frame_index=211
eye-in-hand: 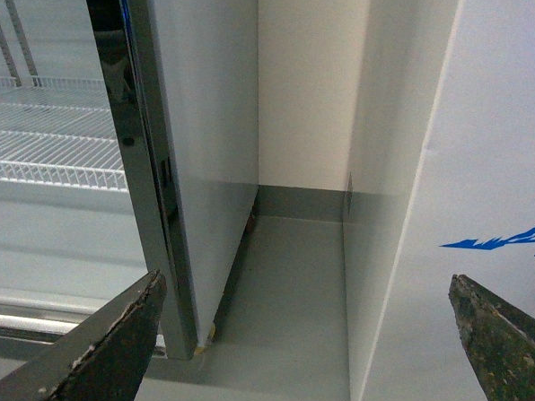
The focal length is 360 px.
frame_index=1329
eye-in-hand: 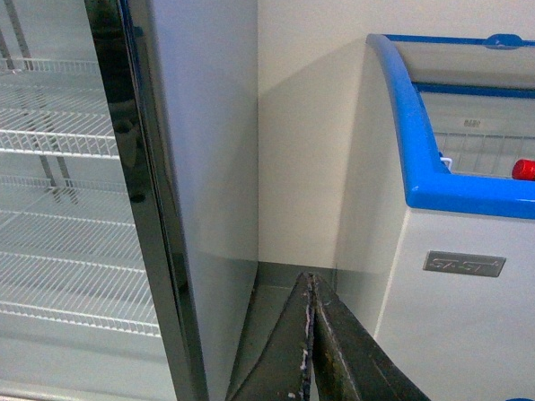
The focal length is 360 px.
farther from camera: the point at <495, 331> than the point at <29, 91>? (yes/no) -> no
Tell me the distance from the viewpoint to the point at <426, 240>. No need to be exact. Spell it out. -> thirty-two centimetres
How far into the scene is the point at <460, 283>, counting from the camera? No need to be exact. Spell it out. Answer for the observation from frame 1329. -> thirty-four centimetres
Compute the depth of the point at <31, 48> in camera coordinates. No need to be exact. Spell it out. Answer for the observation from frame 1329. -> seventy-three centimetres
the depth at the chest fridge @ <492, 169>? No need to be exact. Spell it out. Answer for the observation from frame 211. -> twenty-eight centimetres
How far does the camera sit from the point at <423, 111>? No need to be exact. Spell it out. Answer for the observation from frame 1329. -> forty centimetres
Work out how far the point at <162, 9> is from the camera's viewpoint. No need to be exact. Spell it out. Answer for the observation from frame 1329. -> thirty-one centimetres
